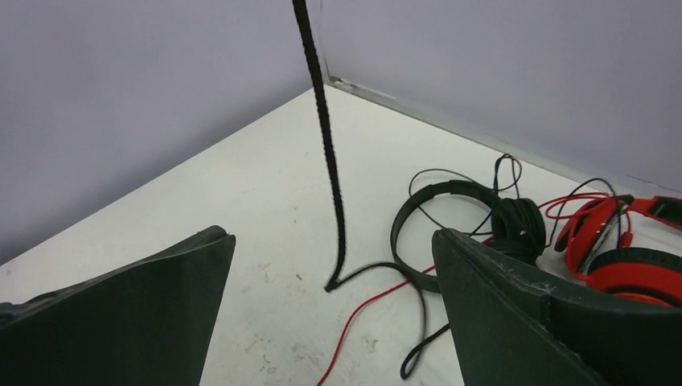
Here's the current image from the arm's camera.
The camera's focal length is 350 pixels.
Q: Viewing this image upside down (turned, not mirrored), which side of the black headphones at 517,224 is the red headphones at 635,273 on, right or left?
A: left
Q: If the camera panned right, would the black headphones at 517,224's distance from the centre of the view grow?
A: no
